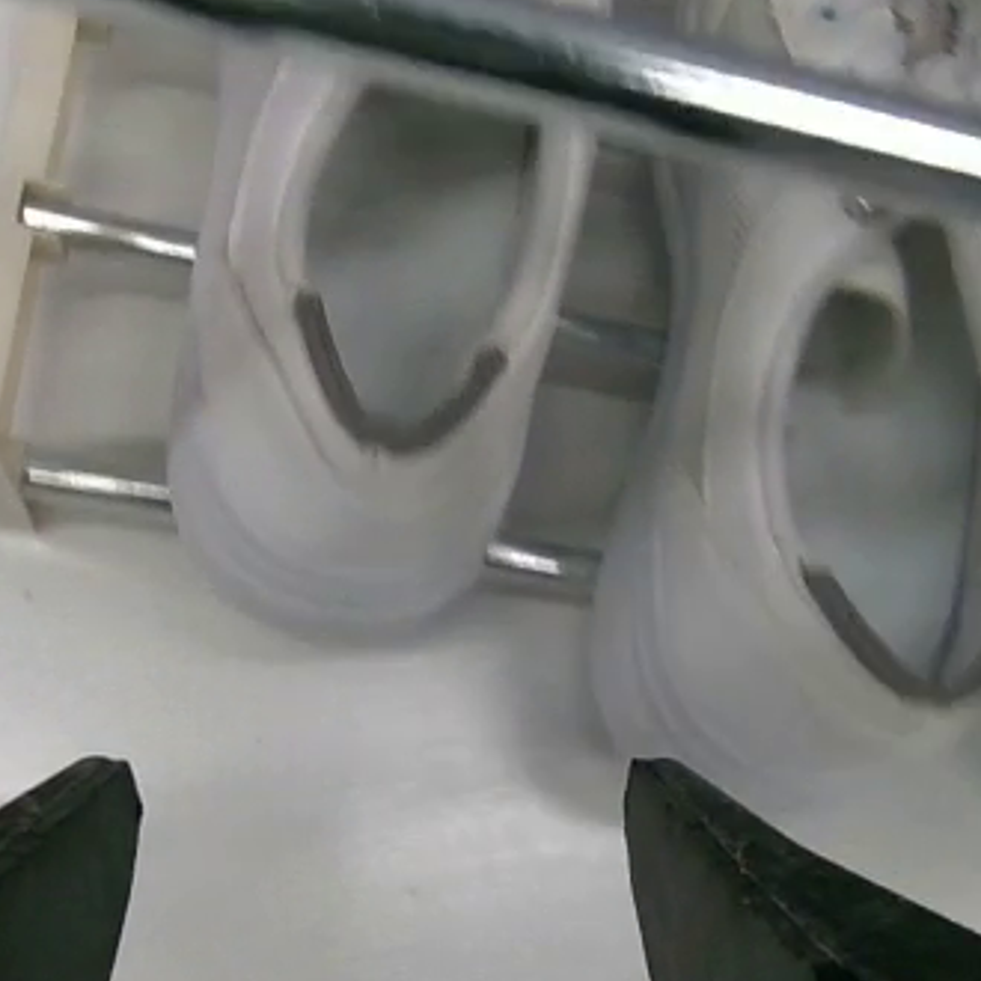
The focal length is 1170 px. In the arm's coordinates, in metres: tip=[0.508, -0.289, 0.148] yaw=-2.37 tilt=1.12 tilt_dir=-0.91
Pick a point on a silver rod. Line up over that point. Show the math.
Silver rod: at (518, 54)
Going straight down, the gripper lands at: (288, 839)
Gap right in the picture ≈ 0.001 m
Gap up in the picture ≈ 0.054 m
Picture right, in the arm's axes = (cos(yaw), sin(yaw)) = (cos(-2.37), sin(-2.37)) = (-0.717, -0.697)
Picture up, in the arm's axes = (-sin(yaw), cos(yaw)) = (0.697, -0.717)
Move = gap right × picture right + gap up × picture up = 0.001 × (-0.717, -0.697) + 0.054 × (0.697, -0.717) = (0.037, -0.039) m
Target = tip + move = (0.508, -0.289) + (0.037, -0.039) = (0.545, -0.328) m
Length of the move = √(0.037² + (-0.039)²) = 0.054 m
Lined up to begin with (within 0.02 m)? 0.054 ≥ 0.02, so no
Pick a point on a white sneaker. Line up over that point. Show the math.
White sneaker: at (816, 575)
Going straight down, the gripper lands at: (288, 839)
Gap right in the picture ≈ 0.074 m
Gap up in the picture ≈ 0.036 m
Picture right, in the arm's axes = (cos(yaw), sin(yaw)) = (cos(-2.37), sin(-2.37)) = (-0.717, -0.697)
Picture up, in the arm's axes = (-sin(yaw), cos(yaw)) = (0.697, -0.717)
Move = gap right × picture right + gap up × picture up = 0.074 × (-0.717, -0.697) + 0.036 × (0.697, -0.717) = (-0.028, -0.077) m
Target = tip + move = (0.508, -0.289) + (-0.028, -0.077) = (0.480, -0.366) m
Length of the move = √((-0.028)² + (-0.077)²) = 0.082 m
Lined up to begin with (within 0.02 m)? 0.082 ≥ 0.02, so no
